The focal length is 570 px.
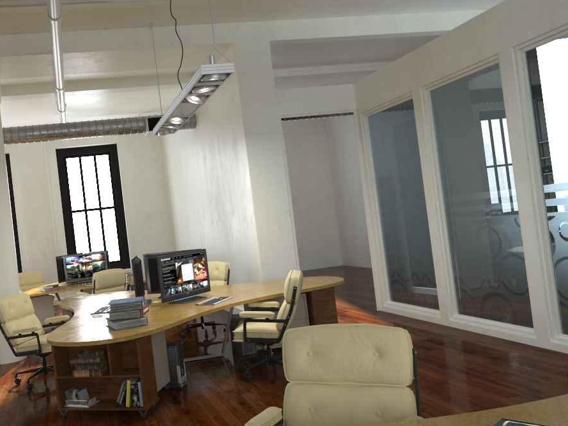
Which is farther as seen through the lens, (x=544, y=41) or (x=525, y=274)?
(x=525, y=274)

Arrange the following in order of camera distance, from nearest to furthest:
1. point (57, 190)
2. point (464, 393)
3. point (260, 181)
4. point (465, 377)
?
point (464, 393), point (465, 377), point (260, 181), point (57, 190)

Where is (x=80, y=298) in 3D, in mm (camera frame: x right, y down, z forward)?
(-2837, 1210, 7593)

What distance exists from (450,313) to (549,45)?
324 cm

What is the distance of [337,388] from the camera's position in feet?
9.22

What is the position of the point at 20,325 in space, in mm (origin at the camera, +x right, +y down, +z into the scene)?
(-2963, 1286, 6011)

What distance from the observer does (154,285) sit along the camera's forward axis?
6.89 m

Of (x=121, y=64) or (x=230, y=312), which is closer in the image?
(x=230, y=312)

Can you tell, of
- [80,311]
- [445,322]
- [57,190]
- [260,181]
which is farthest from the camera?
[57,190]

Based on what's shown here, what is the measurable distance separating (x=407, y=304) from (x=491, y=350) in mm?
2220

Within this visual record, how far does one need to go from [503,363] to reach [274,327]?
208 cm

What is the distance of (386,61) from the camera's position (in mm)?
12183

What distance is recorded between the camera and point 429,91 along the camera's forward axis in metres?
7.39

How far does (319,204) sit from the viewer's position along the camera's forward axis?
53.2ft

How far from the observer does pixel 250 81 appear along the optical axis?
8292 millimetres

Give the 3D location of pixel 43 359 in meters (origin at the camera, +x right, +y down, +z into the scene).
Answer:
(-2.70, 1.68, 6.06)

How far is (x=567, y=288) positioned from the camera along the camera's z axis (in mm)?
5913

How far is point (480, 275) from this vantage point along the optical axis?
6954mm

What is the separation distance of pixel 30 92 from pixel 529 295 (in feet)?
27.1

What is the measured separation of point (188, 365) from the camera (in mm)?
6403

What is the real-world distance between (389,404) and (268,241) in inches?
222

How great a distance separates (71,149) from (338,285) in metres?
7.50

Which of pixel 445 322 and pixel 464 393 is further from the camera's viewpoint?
pixel 445 322
